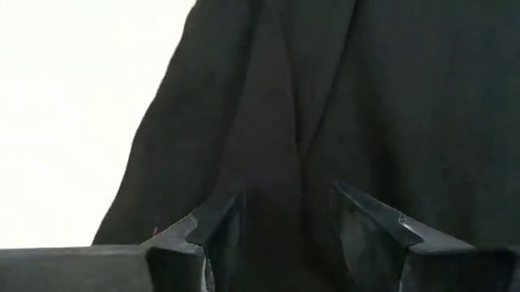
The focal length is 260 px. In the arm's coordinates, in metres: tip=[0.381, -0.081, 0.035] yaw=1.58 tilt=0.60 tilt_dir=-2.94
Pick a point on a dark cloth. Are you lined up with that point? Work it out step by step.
Dark cloth: at (322, 92)
Going straight down, the gripper lands at: (288, 197)
Gap right in the image ≈ 0.020 m
Gap up in the image ≈ 0.055 m
Image right, in the arm's axes = (cos(yaw), sin(yaw)) = (cos(1.58), sin(1.58)) = (-0.009, 1.000)
Image up, in the arm's axes = (-sin(yaw), cos(yaw)) = (-1.000, -0.009)
Move = gap right × image right + gap up × image up = 0.020 × (-0.009, 1.000) + 0.055 × (-1.000, -0.009) = (-0.055, 0.020) m
Target = tip + move = (0.381, -0.081) + (-0.055, 0.020) = (0.326, -0.061) m
Distance to move = √((-0.055)² + 0.020²) = 0.059 m
Lined up (within 0.02 m)? 0.059 ≥ 0.02, so no
